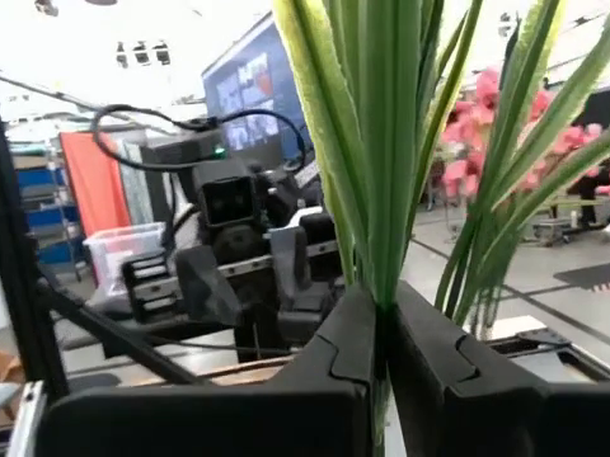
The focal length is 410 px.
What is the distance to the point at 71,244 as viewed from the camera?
15.318 ft

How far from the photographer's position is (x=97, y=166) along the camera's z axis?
4.283 meters

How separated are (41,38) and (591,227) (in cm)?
637.3

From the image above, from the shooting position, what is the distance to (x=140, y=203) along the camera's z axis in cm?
496.1

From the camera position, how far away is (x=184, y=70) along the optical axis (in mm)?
4626

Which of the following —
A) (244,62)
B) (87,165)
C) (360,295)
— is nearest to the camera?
(360,295)

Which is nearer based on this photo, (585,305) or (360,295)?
(360,295)

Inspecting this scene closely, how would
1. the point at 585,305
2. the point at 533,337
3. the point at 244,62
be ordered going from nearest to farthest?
1. the point at 533,337
2. the point at 244,62
3. the point at 585,305

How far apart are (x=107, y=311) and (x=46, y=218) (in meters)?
4.440

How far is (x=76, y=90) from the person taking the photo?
4452 mm

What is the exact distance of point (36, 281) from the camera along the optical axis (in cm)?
54.5

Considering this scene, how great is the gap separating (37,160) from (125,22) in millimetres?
1727

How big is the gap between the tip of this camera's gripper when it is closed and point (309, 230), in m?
0.244

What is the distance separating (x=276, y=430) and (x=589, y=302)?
3.588m

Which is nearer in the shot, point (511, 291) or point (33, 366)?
point (33, 366)

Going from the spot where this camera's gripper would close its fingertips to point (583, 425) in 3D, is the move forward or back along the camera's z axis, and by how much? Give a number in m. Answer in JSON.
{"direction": "back", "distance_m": 0.074}

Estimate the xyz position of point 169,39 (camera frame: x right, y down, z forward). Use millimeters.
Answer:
(-1447, -2037, 4556)

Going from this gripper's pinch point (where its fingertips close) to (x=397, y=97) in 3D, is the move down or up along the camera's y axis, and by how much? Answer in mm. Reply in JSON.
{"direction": "up", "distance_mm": 48}

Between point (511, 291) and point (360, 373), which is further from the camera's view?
point (511, 291)

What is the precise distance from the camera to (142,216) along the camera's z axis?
4995 mm

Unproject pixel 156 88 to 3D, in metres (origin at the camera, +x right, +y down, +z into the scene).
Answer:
(-1.599, -1.531, 4.617)

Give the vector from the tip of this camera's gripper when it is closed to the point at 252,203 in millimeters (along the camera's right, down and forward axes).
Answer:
(-64, -40, 247)

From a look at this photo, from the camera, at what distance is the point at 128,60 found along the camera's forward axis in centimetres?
451.6

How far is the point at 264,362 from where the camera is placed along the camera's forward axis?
2.299 feet

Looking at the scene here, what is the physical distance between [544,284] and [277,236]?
12.172 feet

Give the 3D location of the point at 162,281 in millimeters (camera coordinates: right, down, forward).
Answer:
(-110, 41, 327)

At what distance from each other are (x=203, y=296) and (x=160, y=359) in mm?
320
